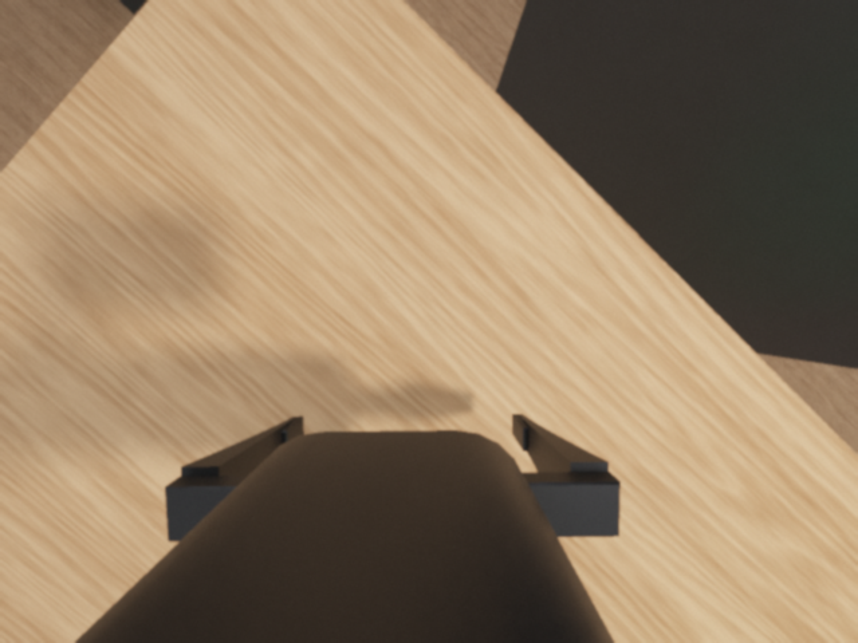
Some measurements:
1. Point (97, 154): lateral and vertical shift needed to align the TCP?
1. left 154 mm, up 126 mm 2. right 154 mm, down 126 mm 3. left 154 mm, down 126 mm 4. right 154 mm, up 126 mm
1
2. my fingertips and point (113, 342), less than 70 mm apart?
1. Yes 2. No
2
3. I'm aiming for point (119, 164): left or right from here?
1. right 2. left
2
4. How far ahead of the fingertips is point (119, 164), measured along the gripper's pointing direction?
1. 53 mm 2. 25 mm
2
